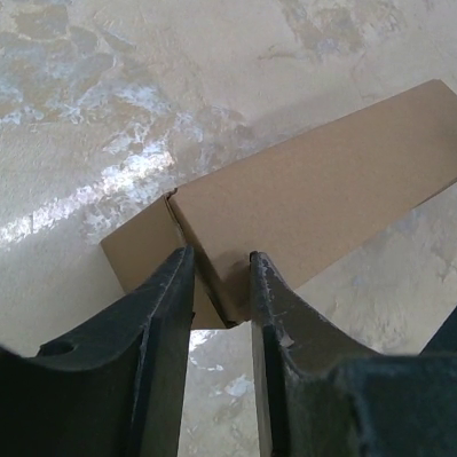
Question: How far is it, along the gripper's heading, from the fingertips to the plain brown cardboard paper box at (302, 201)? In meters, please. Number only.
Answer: 0.030

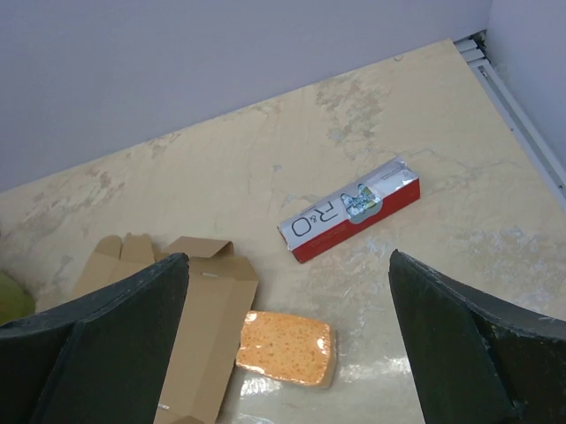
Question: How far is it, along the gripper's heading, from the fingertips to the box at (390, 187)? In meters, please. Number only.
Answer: 0.226

